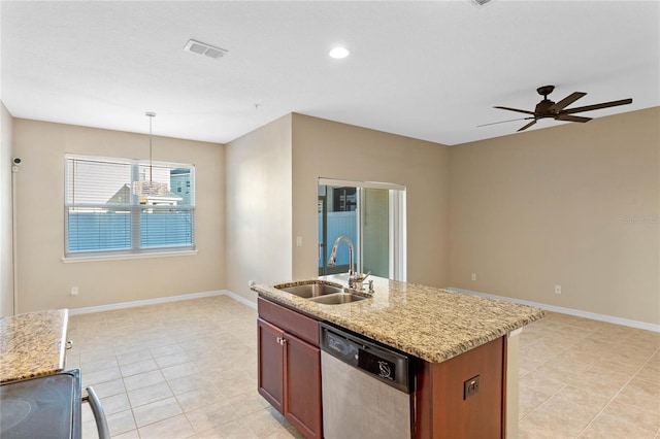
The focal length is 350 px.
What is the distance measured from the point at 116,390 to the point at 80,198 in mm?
3335

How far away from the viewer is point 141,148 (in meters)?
5.49

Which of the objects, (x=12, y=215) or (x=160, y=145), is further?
(x=160, y=145)

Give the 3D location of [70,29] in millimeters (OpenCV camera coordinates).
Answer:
(-1792, -1314, 2430)

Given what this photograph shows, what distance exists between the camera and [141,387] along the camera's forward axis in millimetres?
2939

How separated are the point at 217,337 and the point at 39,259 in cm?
281

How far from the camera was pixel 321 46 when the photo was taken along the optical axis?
2.69m

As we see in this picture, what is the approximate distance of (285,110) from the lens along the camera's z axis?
4.32 m

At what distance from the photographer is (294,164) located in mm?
4406

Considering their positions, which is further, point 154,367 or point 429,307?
point 154,367

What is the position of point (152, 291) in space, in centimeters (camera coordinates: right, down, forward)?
(-284, 114, 561)

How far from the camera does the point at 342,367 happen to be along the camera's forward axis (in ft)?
5.82

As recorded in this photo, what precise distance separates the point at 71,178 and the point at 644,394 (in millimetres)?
6859

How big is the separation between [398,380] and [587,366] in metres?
2.91

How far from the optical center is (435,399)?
4.66 ft

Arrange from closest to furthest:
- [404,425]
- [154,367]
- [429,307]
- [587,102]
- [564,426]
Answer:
[404,425], [429,307], [564,426], [154,367], [587,102]

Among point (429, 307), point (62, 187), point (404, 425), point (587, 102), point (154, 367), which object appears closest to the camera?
point (404, 425)

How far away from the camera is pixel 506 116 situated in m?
4.61

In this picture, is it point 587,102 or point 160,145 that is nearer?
point 587,102

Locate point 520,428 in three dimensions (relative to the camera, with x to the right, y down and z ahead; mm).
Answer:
(1294, 1421, 2393)

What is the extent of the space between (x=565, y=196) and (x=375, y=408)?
4775 mm

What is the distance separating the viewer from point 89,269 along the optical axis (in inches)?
201

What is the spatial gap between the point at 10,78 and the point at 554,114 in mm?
5211
